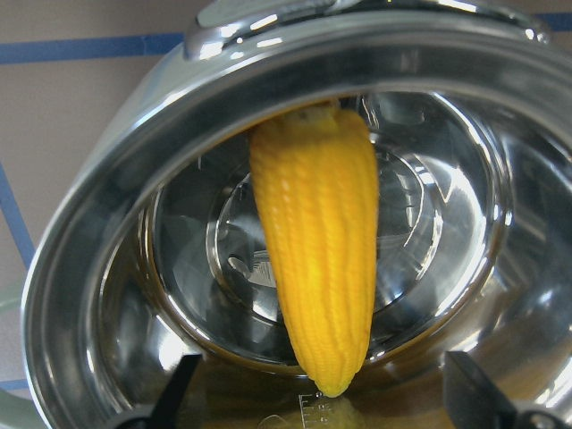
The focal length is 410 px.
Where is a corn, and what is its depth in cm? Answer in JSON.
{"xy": [313, 155], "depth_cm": 14.9}
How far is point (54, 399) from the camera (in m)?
0.141
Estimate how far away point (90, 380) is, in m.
0.150
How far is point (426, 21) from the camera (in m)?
0.099
